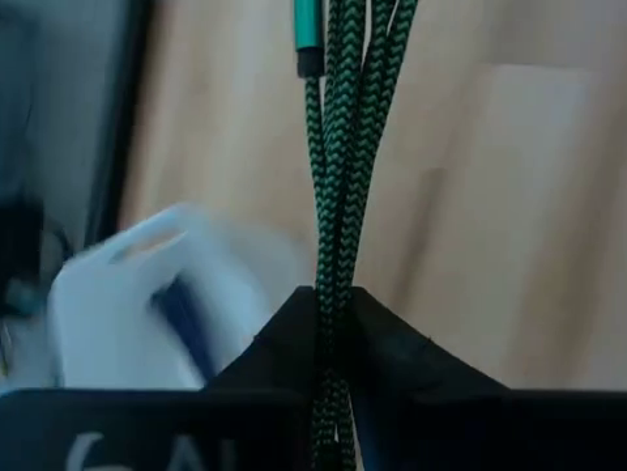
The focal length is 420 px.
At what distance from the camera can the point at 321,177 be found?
0.09 m

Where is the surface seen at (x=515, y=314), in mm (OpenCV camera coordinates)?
(88, 35, 187)

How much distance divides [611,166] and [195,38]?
0.26m

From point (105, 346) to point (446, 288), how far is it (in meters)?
0.21

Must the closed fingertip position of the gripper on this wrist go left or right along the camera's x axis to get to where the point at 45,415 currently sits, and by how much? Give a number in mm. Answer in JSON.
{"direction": "left", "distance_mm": 27}

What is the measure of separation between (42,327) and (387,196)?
7.764 ft

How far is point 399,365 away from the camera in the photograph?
0.07m

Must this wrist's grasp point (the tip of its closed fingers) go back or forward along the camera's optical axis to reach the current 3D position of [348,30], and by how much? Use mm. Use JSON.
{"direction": "back", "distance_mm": 23}

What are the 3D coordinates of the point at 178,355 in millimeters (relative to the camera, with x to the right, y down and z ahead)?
(-97, 86, 298)

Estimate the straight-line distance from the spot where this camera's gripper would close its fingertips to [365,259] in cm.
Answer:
11.8

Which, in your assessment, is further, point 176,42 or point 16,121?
point 16,121

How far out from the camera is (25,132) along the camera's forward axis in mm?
2026

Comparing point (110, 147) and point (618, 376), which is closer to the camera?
point (618, 376)

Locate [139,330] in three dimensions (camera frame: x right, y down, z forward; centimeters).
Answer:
(-11.9, 6.5, 28.2)

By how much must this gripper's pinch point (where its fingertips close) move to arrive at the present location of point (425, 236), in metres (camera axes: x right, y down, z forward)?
(0.049, -0.020, 0.099)

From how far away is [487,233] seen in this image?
0.636 feet

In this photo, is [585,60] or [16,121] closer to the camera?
[585,60]

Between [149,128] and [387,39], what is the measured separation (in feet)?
0.91

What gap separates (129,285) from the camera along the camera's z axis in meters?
0.28

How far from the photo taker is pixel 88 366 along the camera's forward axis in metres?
0.25

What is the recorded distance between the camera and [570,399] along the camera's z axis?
37mm

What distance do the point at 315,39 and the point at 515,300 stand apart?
14.7 centimetres

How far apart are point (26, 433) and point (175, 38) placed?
1.082ft

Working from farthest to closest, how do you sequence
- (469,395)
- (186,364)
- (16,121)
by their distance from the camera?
(16,121), (186,364), (469,395)

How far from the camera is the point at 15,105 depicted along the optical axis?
2.04 m

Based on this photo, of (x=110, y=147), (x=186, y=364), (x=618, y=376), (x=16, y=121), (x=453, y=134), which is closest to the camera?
(x=618, y=376)

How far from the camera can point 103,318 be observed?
0.862 feet
